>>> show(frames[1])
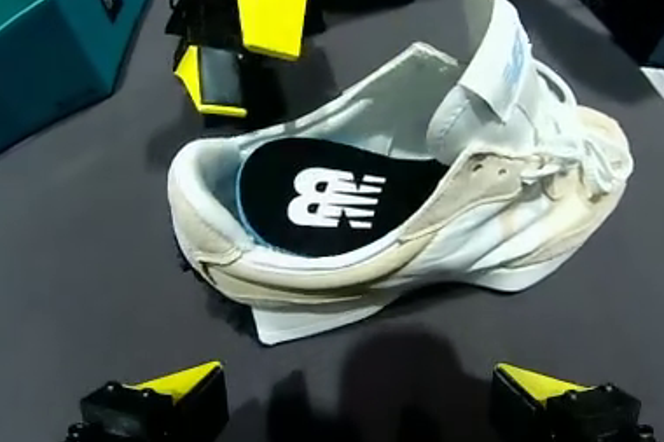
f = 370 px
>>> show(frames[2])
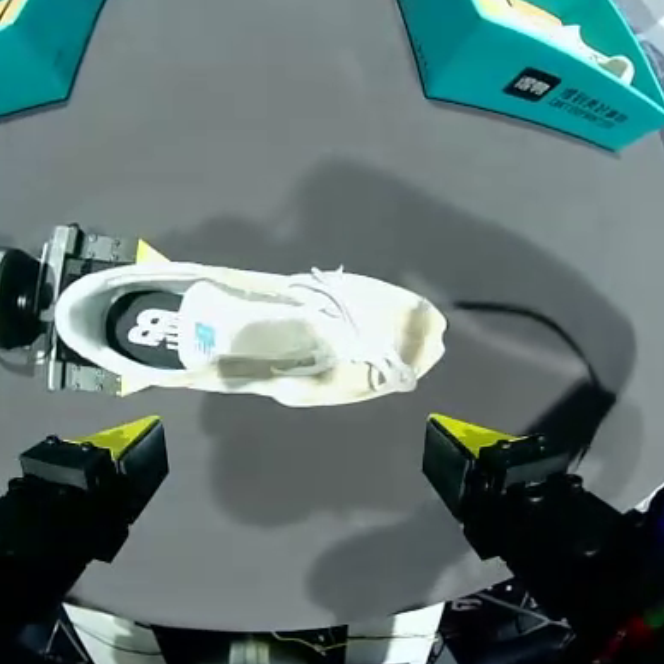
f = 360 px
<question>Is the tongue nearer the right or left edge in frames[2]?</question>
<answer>Left.</answer>
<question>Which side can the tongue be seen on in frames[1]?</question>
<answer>Right.</answer>
